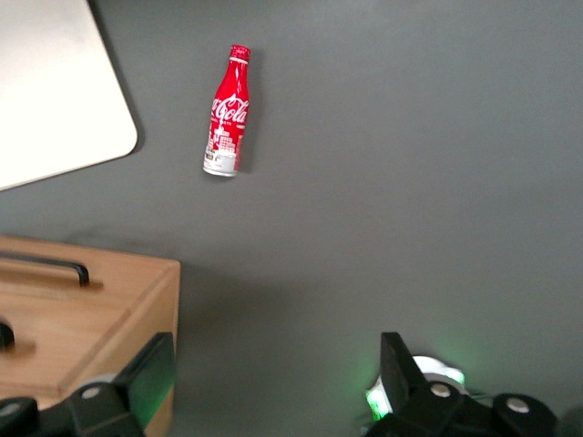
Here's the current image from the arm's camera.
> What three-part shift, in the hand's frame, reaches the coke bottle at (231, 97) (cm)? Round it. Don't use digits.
left by eight centimetres; up by eighteen centimetres; forward by thirty-seven centimetres
